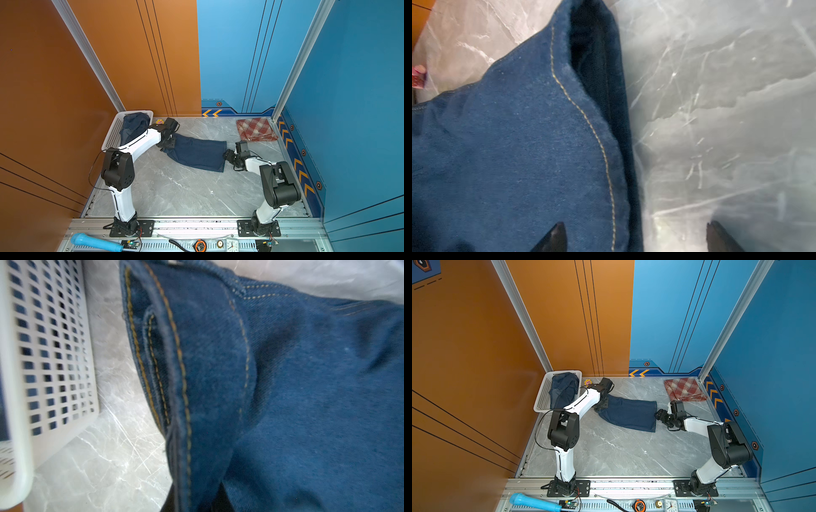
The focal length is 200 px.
Relative to the camera, is point column 446, row 248 farther off than the flat denim skirt at column 499, row 148? Write 1 for yes and 0 for no.
Answer:
1
Say the depth of point column 617, row 216.
Answer:
approximately 11.4 centimeters
Is point column 699, row 30 in excess of 4.2 centimeters from the lens? Write 1 for yes and 0 for no.
Answer:
1
Point column 551, row 161 is how far from the camera?
Answer:
approximately 14.7 centimeters
Tell me the depth offset from point column 754, row 45 to point column 496, row 173.
Answer:
approximately 11.4 centimeters
the depth at point column 753, row 178?
Answer:
approximately 8.2 centimeters
